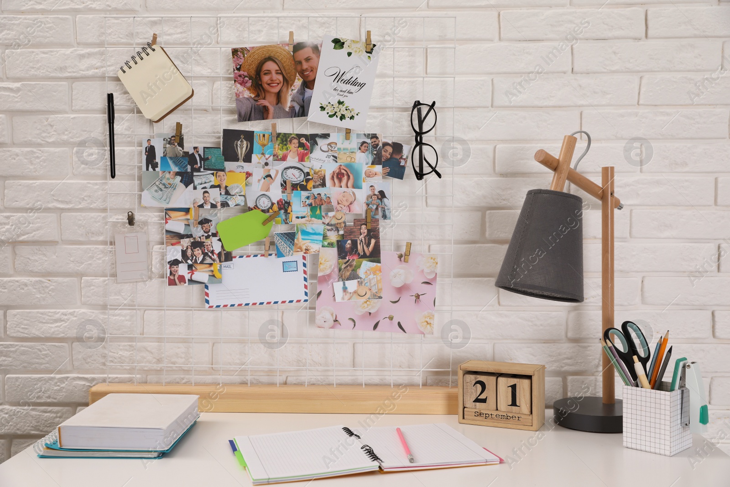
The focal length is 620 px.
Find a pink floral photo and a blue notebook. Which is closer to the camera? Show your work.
Pink floral photo: pixel (393, 303), depth ≈ 111.5 cm
Blue notebook: pixel (62, 452), depth ≈ 88.7 cm
Compare the depths: 88.7 < 111.5
Closer to the camera: blue notebook
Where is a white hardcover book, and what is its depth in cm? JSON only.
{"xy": [130, 423], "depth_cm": 90.0}
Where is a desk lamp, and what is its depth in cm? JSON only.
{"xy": [563, 266], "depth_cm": 96.0}
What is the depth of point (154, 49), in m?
1.099
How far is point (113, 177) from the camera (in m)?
1.114
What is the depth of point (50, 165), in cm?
112.1
